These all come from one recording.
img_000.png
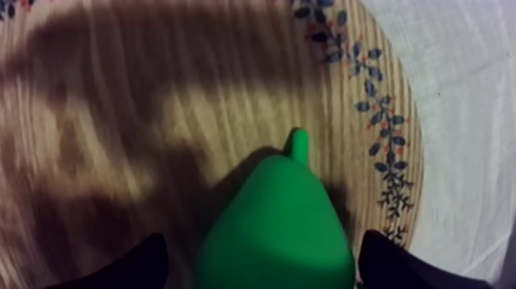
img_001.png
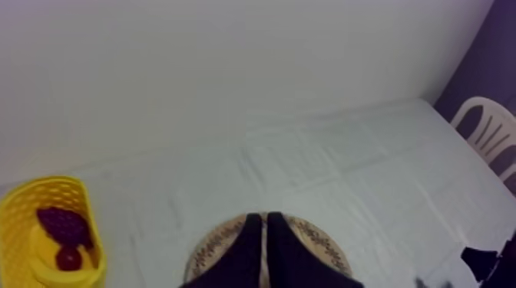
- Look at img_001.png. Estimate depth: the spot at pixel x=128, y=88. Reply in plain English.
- Approximately 52.0 centimetres.
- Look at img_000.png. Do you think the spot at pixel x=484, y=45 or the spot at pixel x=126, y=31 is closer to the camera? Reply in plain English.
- That's the spot at pixel x=126, y=31.
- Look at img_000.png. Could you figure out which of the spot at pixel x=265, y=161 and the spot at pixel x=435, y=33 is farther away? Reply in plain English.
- That's the spot at pixel x=435, y=33.
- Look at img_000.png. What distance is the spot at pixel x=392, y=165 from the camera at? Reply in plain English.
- Roughly 14.9 centimetres from the viewpoint.
